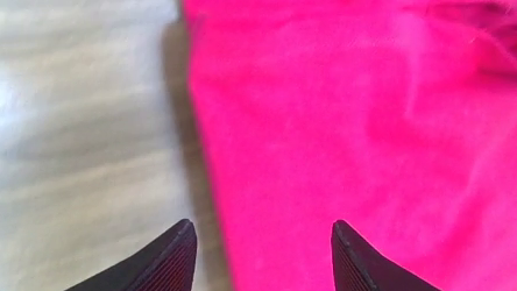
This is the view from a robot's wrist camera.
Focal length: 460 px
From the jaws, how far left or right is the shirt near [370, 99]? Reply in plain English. Close to 54 millimetres to the right.
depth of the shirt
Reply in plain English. Somewhere near 241 millimetres.
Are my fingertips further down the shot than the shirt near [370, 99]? Yes.
